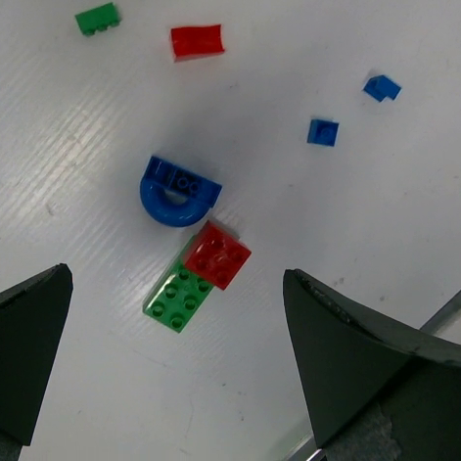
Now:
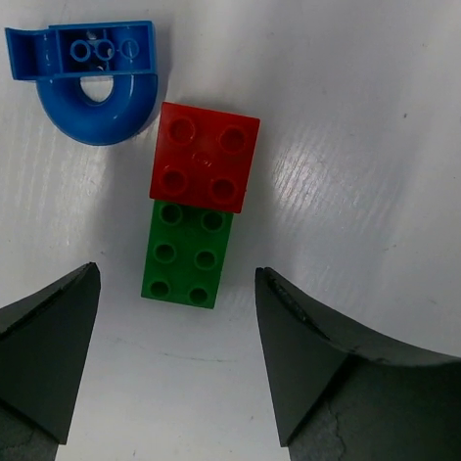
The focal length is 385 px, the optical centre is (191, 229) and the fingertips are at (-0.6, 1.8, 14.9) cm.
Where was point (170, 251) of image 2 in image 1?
[174, 293]
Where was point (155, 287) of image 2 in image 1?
[156, 310]
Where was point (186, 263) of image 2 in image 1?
[178, 303]
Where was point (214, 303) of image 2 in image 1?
[181, 331]
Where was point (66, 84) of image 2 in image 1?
[158, 189]
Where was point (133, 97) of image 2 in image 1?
[194, 212]
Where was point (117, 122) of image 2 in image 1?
[181, 219]
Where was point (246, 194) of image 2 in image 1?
[230, 283]
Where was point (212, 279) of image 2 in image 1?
[187, 317]
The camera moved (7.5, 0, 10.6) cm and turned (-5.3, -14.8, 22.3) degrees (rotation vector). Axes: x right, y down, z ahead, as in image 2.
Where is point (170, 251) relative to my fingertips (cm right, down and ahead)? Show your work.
Same point in image 1: (174, 293)
Lens distortion: small
Without the rotation = (174, 293) rotated by (5.3, 14.8, -22.3) degrees = (291, 241)
Disparity in x = 291 - 170 = 121 px
Pixels from centre = 291 - 191 = 100 px
Depth = (focal length * move right - pixels from centre * move ahead) / disparity = (385 * 7.5 - 100 * 10.6) / 121 = (2887.5 - 1060) / 121 = 1827.5 / 121 = 15.1 cm
Right of the camera = (x - centre x) * depth / focal length = (170 - 191) * 15.1 / 385 = -0.8 cm
Down from the camera = (y - centre y) * depth / focal length = (251 - 229) * 15.1 / 385 = 0.9 cm
Offset = (right, down, depth) - fingertips = (-0.8, 0.9, 15.1) - (-0.6, 1.8, 14.9) = (-0.2, -0.9, 0.2) cm
If I closed now, would that point be between the fingertips? maybe
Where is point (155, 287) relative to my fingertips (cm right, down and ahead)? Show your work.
Same point in image 1: (156, 310)
Lens distortion: small
Without the rotation = (156, 310) rotated by (5.3, 14.8, -22.3) degrees = (280, 263)
Disparity in x = 280 - 155 = 125 px
Pixels from centre = 280 - 191 = 89 px
Depth = (focal length * move right - pixels from centre * move ahead) / disparity = (385 * 7.5 - 89 * 10.6) / 125 = (2887.5 - 943.4) / 125 = 1944.1 / 125 = 15.6 cm
Right of the camera = (x - centre x) * depth / focal length = (155 - 191) * 15.6 / 385 = -1.5 cm
Down from the camera = (y - centre y) * depth / focal length = (287 - 229) * 15.6 / 385 = 2.4 cm
Offset = (right, down, depth) - fingertips = (-1.5, 2.4, 15.6) - (-0.6, 1.8, 14.9) = (-0.9, 0.6, 0.7) cm
If I closed now, would that point be between the fingertips? yes
